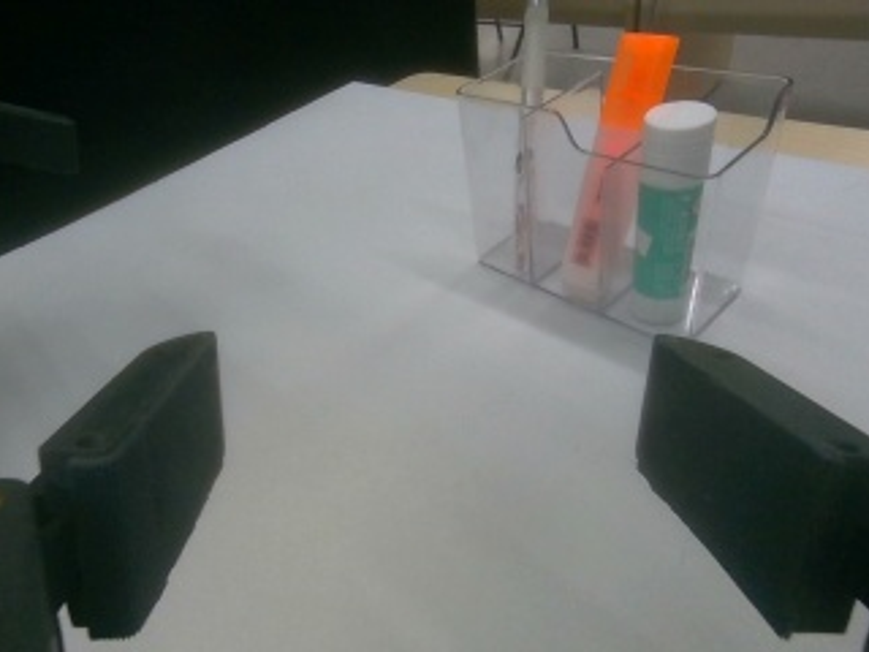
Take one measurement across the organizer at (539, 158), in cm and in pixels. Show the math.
True span ≈ 12.9 cm
Edge pixels: (472, 178), (758, 209)
Apparent span = √((758 - 472)² + (209 - 178)²) = 288 px
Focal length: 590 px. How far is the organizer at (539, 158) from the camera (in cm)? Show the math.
Depth = focal length × true span / apparent span = 590 × 12.9 / 288 = 26.4 cm
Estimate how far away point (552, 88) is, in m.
0.306
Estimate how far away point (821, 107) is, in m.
1.785
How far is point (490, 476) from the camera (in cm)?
23.8
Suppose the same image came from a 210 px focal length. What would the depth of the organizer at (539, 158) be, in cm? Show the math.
Depth = focal length × true span / apparent span = 210 × 12.9 / 288 = 9.4 cm
